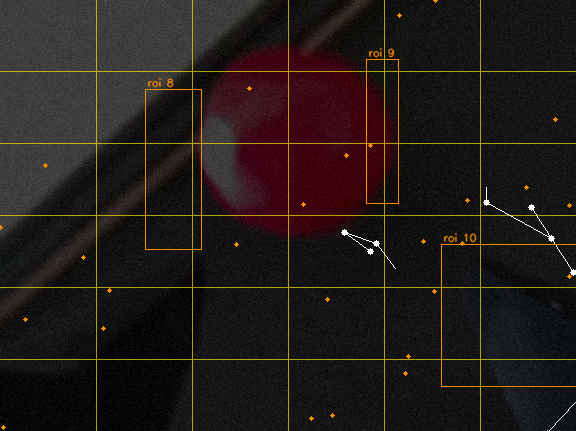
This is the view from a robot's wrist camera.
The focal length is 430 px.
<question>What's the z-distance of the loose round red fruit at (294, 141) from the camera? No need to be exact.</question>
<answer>130 millimetres</answer>
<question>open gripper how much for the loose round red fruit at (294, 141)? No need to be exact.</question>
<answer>62 millimetres</answer>
